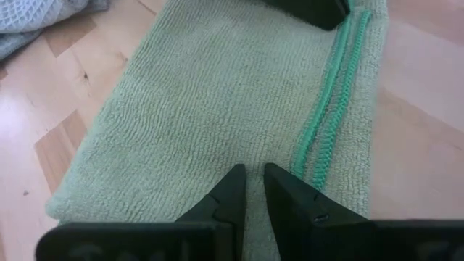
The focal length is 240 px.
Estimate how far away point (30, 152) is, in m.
0.149
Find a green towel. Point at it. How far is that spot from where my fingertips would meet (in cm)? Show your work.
Where the fingertips would meet: at (254, 171), depth ≈ 10.9 cm
Green towel: at (245, 88), depth ≈ 13.6 cm
Ahead = object depth - fingertip depth = 13.6 - 10.9 = 2.7 cm
Right of the fingertips ≈ -0.3 cm
Down from the fingertips ≈ -4.4 cm
Total distance = sqrt(ahead^2 + right^2 + down^2) = sqrt(2.7^2 + (-0.3)^2 + (-4.4)^2) = 5.2 cm
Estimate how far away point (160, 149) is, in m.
0.125
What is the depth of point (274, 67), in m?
0.140
